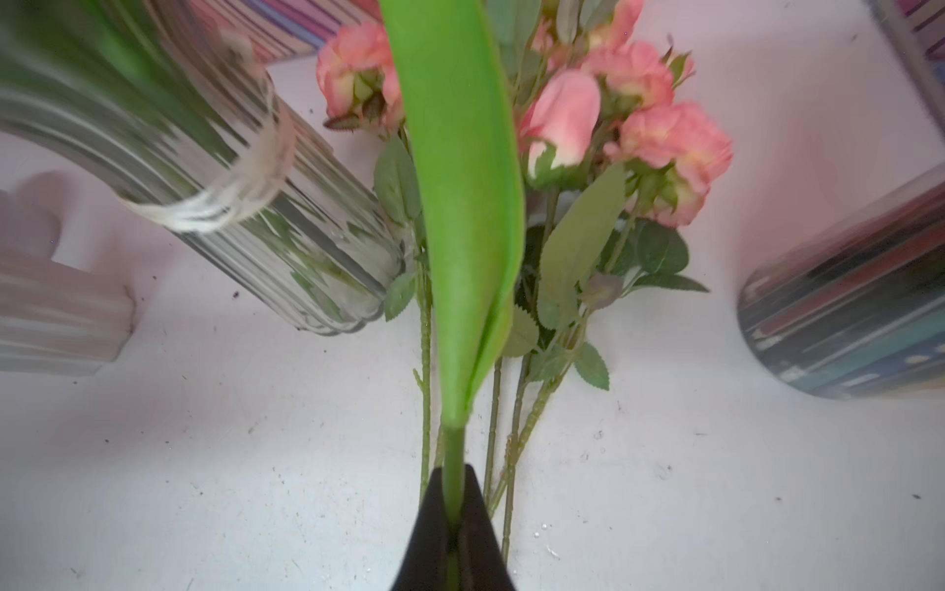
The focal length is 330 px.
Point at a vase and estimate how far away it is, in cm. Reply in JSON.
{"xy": [126, 89], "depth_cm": 9.3}
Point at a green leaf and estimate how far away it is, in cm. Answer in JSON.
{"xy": [588, 362], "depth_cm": 20.8}
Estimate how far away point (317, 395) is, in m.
0.25
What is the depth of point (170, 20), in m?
0.10
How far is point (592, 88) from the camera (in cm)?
19.3
